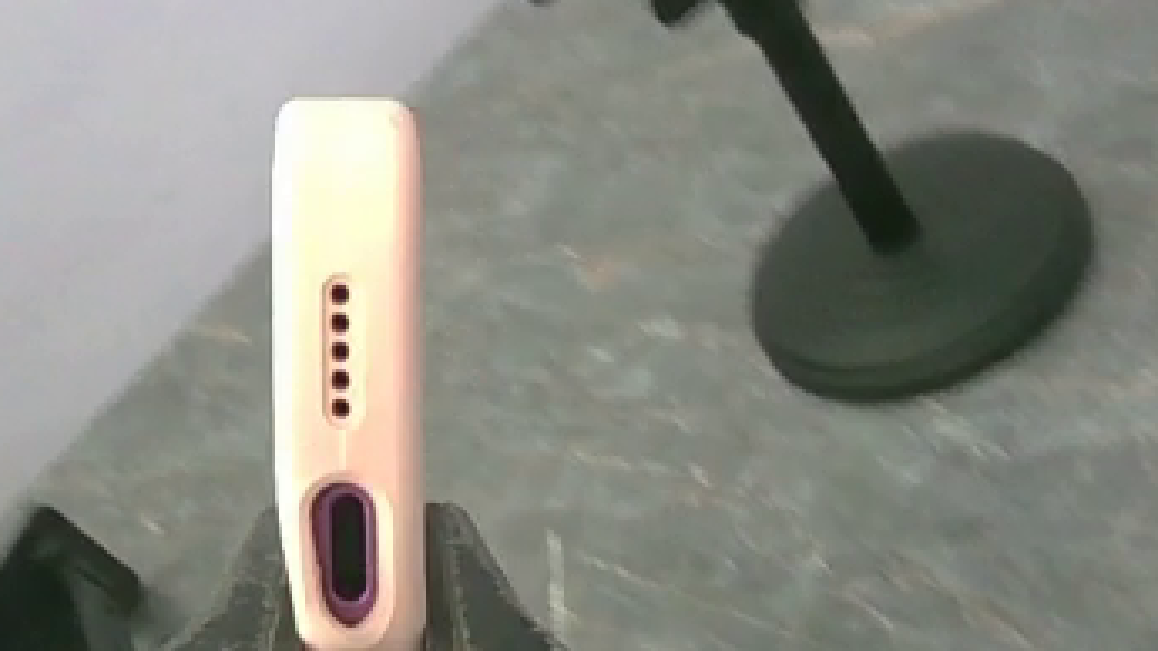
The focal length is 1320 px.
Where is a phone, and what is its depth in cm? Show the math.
Pixel: (344, 149)
Opposite edges: (279, 526), (423, 524)
Size in pixels = √((423 − 279)² + (526 − 524)²) = 144 px
Actual size ≈ 1.1 cm
Distance from the camera = focal length × actual size / size in pixels = 1320 × 1.1 / 144 = 10.1 cm
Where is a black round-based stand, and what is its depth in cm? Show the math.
Pixel: (864, 323)
Opposite edges: (764, 351), (1076, 188)
Size in pixels = √((1076 − 764)² + (351 − 188)²) = 352 px
Actual size ≈ 10.9 cm
Distance from the camera = focal length × actual size / size in pixels = 1320 × 10.9 / 352 = 40.9 cm
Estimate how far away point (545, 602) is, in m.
0.45
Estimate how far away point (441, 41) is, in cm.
87.1
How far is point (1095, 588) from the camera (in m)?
0.34
